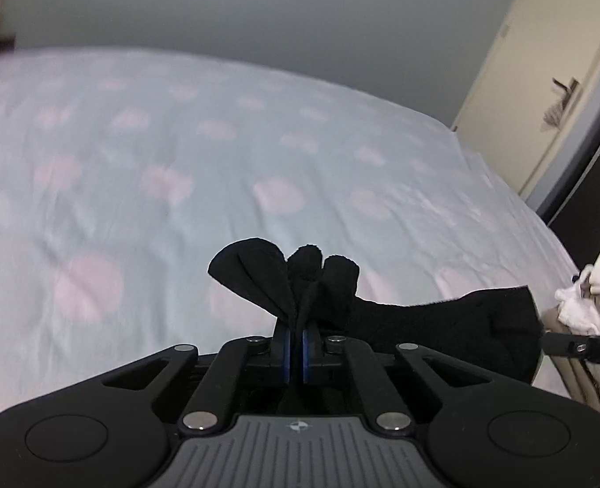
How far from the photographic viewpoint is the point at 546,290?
53.6 centimetres

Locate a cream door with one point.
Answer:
(561, 62)

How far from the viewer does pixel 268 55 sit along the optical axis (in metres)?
1.61

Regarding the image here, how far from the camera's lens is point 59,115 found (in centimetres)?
42.8

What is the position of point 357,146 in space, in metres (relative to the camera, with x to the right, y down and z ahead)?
(0.123, -0.209, 0.678)

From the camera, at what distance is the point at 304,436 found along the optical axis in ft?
0.18

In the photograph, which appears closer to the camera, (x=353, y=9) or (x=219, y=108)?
(x=219, y=108)

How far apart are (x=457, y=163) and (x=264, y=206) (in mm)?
698

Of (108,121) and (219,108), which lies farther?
(219,108)

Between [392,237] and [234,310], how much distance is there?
0.27 metres

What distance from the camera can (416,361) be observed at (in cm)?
8.3

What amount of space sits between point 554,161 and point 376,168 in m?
1.63

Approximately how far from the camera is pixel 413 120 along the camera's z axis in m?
1.06

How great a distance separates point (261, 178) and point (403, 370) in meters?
0.41

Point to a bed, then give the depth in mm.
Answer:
(120, 181), 366 mm

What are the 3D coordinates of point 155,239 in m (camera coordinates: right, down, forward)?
(-0.153, -0.005, 0.326)

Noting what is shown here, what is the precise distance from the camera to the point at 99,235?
30.1 centimetres

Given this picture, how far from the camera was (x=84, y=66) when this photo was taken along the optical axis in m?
0.62

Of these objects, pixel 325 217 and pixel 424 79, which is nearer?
pixel 325 217
